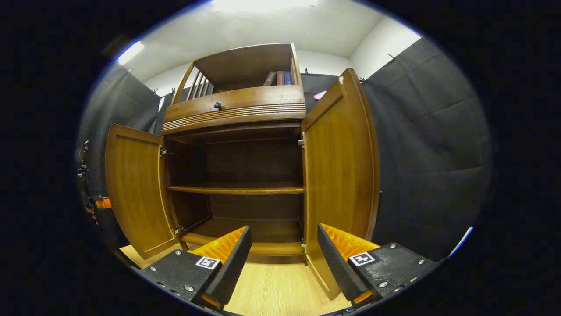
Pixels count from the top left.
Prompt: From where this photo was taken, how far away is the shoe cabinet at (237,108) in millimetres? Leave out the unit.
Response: 431

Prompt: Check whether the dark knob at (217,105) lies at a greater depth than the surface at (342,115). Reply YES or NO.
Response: YES

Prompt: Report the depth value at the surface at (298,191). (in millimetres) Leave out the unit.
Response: 439

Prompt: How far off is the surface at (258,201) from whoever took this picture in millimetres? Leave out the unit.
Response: 827

